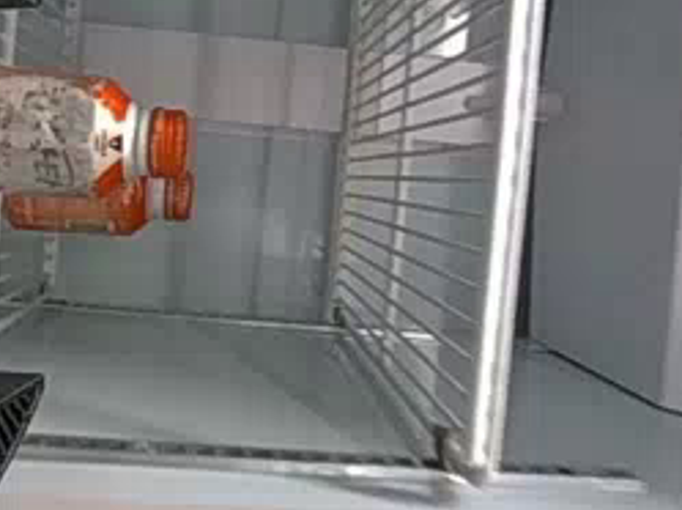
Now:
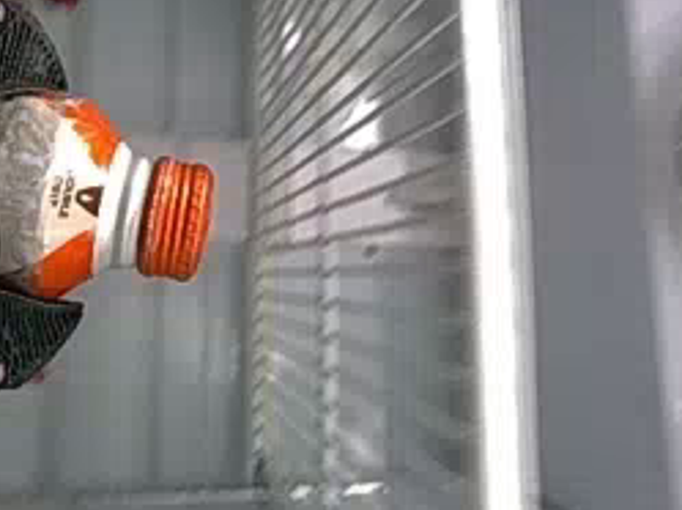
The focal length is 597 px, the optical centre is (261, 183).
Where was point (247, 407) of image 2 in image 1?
[330, 264]
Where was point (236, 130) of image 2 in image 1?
[338, 34]
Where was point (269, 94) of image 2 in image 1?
[369, 5]
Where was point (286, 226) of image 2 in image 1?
[374, 120]
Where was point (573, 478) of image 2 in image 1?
[595, 339]
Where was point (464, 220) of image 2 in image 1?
[499, 109]
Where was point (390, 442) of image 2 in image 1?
[447, 306]
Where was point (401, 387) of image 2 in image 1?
[461, 263]
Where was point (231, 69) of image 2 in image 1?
out of view
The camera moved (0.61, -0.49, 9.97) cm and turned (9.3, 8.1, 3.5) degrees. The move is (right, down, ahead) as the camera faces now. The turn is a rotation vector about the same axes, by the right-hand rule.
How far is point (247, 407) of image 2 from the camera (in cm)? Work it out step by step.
Same point in image 1: (330, 264)
Lens distortion: small
Without the rotation = (330, 264) rotated by (-9.3, -8.1, -3.5) degrees = (254, 363)
Parallax in y = 363 - 407 = -44 px
Pixels from centre = 363 - 183 = 180 px
Depth = (focal length * move down - pixels from centre * move ahead) / parallax = (597 * (-0.49) - 180 * 9.97) / (-44) = (-292.53 - 1794.6) / (-44) = -2087.13 / (-44) = 47.4 cm
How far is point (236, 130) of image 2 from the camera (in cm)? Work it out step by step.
Same point in image 1: (338, 34)
Lens distortion: small
Without the rotation = (338, 34) rotated by (-9.3, -8.1, -3.5) degrees = (246, 133)
Parallax in x = 246 - 236 = 10 px
Pixels from centre = 246 - 261 = -15 px
Depth = (focal length * move right - pixels from centre * move ahead) / parallax = (597 * 0.61 - (-15) * 9.97) / 10 = (364.17 - (-149.55)) / 10 = 513.72 / 10 = 51.4 cm
